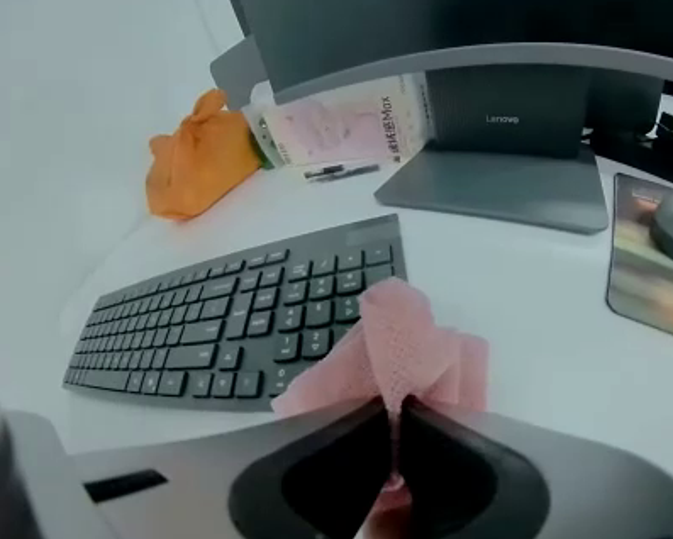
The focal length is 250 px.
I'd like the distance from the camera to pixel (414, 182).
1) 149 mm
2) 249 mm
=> 2) 249 mm
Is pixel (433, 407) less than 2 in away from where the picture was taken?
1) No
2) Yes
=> 1) No
